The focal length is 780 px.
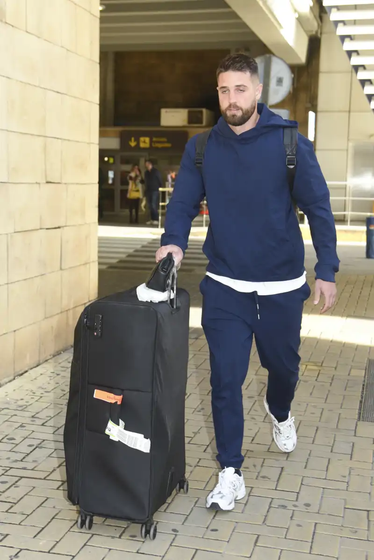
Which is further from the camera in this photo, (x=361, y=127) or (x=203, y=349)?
(x=361, y=127)

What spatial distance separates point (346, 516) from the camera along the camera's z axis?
3.57m

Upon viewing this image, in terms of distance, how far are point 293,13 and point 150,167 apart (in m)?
7.53

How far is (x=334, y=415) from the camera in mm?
5195

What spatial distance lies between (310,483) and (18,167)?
3.27 m

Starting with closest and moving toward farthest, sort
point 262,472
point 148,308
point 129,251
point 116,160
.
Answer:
point 148,308 → point 262,472 → point 129,251 → point 116,160

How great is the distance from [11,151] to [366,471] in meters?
3.37

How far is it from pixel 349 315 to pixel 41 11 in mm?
4901

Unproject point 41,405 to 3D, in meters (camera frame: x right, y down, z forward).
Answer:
(-0.99, 0.85, 5.25)

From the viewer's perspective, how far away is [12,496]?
3732 millimetres

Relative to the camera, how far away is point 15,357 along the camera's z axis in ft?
19.4

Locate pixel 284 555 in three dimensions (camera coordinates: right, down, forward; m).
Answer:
(0.40, 1.13, 3.17)

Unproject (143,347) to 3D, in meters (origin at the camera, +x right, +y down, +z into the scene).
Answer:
(-0.17, 0.27, 3.12)

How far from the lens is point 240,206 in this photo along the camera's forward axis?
350cm

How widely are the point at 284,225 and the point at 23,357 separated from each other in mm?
3171

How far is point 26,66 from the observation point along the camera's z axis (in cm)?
589

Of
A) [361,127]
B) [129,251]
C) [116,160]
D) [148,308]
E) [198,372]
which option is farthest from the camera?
[116,160]

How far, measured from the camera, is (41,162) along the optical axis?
6215 mm

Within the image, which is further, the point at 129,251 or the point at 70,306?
the point at 129,251

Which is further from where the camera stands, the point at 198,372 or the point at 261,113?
the point at 198,372

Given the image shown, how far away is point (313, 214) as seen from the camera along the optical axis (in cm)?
357

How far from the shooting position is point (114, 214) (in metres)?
29.9

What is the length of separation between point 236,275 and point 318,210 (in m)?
0.48
